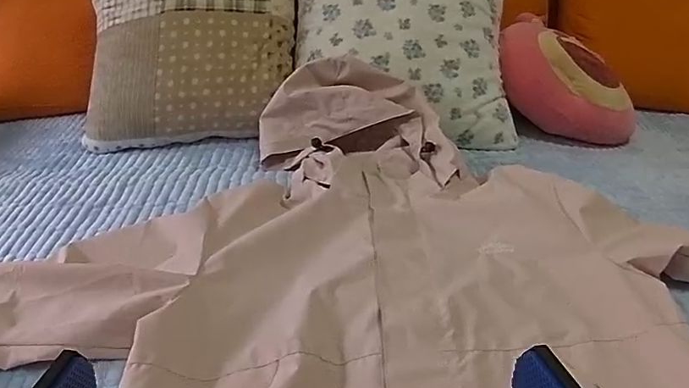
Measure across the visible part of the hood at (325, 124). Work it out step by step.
Real span ≈ 28.2 cm
Opposite edges: (259, 128), (438, 118)
Span in the image = √((438 - 259)² + (128 - 118)²) = 179 px
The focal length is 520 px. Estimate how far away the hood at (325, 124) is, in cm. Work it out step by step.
Distance from the camera = focal length × real span / span in the image = 520 × 28.2 / 179 = 81.9 cm
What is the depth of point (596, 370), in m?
0.401
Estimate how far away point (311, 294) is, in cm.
51.4
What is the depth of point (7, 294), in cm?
52.4
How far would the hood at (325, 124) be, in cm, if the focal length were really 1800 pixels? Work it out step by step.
Distance from the camera = focal length × real span / span in the image = 1800 × 28.2 / 179 = 283.6 cm
